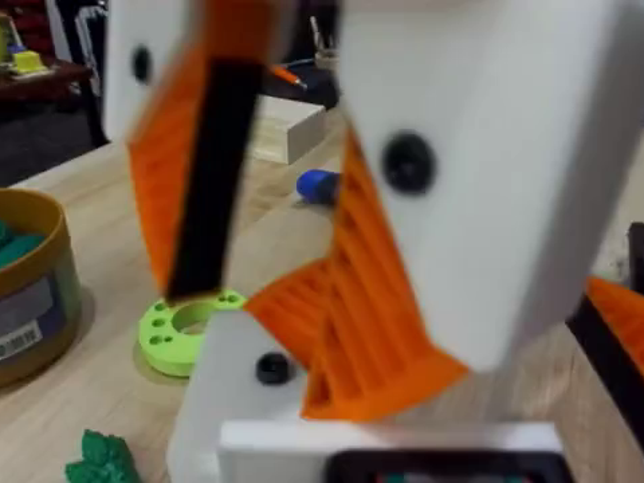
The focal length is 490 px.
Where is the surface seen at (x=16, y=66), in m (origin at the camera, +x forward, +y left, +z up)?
(1.434, 0.876, 0.503)

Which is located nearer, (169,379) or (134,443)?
(134,443)

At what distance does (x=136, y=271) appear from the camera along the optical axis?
47.2 centimetres

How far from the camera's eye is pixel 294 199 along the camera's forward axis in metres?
0.60

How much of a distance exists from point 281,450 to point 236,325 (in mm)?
53

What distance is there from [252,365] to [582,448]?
0.29 m

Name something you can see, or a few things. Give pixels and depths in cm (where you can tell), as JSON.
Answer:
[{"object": "bare white holder", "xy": [226, 403], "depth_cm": 10.9}, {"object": "wedge", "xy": [360, 329]}]

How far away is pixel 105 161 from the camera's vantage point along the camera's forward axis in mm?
680

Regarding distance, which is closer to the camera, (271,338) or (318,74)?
(271,338)

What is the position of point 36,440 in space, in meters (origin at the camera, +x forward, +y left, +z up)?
(0.320, 0.184, -0.129)

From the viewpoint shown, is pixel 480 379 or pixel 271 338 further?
pixel 480 379

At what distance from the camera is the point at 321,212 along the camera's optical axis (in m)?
0.57

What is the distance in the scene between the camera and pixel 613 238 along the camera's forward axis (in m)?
0.53

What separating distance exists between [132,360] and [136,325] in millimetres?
40

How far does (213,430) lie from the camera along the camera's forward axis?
0.10 meters

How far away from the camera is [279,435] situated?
0.334 feet

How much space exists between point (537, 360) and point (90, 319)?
367mm

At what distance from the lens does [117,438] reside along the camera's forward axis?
1.003 ft
